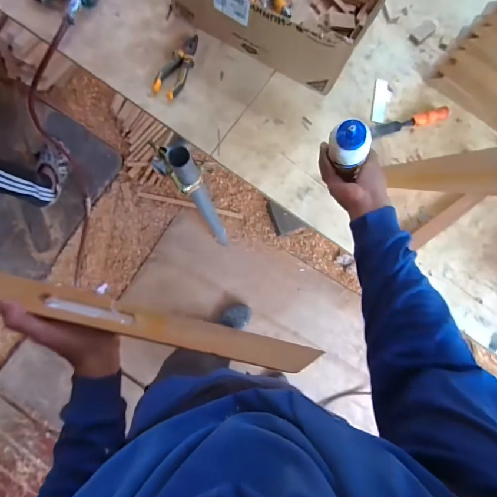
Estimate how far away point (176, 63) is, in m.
0.711
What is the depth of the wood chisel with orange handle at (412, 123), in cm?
76.3
